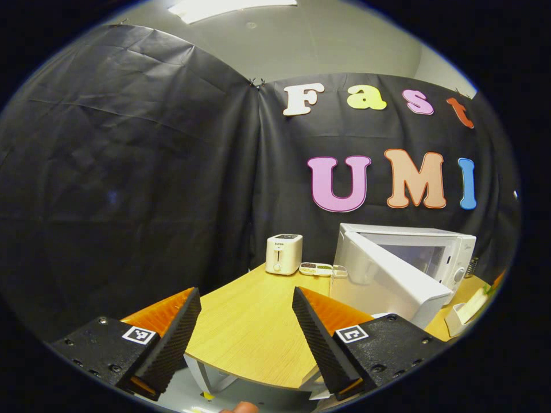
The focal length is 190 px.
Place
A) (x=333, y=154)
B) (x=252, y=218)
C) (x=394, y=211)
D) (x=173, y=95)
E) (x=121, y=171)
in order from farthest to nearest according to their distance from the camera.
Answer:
(x=252, y=218) → (x=333, y=154) → (x=394, y=211) → (x=173, y=95) → (x=121, y=171)

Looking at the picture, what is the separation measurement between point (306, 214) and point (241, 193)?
0.348 meters

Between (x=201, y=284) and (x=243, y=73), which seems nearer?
(x=201, y=284)

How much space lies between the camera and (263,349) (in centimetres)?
24.9

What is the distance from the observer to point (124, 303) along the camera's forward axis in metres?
0.339

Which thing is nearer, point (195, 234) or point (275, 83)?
point (195, 234)

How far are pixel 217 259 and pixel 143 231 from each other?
38.5 cm

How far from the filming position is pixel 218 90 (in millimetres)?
725

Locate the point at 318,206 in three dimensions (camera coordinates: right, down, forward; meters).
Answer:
(0.217, -0.002, 0.898)

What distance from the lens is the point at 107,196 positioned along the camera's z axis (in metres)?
0.334

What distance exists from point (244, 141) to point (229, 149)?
16.7 cm

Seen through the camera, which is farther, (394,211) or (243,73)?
(243,73)

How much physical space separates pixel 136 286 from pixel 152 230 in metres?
0.220

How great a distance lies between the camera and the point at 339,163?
85.6 centimetres

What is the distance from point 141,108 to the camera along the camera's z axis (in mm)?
390

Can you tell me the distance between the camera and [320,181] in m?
0.897

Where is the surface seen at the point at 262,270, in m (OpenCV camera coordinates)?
(-0.048, 0.315, 0.753)

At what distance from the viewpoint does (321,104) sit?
912 millimetres

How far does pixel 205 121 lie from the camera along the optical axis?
0.660 metres

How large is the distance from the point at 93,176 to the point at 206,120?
53.3 centimetres

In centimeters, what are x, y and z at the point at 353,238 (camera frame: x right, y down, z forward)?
(15.7, 7.0, 34.0)

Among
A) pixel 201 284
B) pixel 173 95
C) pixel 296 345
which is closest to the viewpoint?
pixel 296 345

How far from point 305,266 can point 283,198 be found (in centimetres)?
41.2
